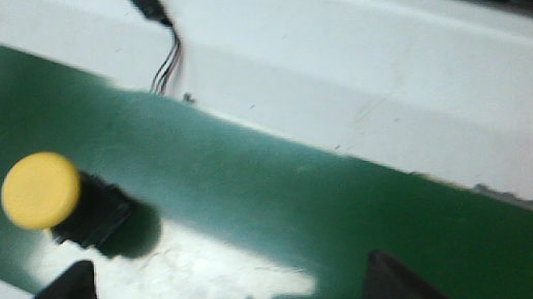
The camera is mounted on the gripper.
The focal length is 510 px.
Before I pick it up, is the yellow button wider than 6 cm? No.
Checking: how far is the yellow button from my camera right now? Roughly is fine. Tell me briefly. Its depth is about 24 cm.
